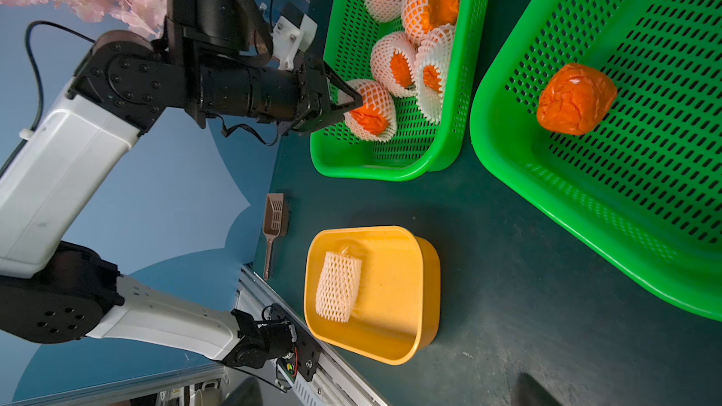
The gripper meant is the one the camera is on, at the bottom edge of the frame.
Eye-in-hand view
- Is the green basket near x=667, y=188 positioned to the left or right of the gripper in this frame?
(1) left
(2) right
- 2
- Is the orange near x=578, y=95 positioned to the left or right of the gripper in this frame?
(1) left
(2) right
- 2
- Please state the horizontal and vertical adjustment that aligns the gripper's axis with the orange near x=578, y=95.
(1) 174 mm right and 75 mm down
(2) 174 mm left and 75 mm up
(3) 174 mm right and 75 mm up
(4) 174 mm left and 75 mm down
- 3
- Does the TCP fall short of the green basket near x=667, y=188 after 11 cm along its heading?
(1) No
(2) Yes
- 2
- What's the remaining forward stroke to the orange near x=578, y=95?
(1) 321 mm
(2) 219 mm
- 2
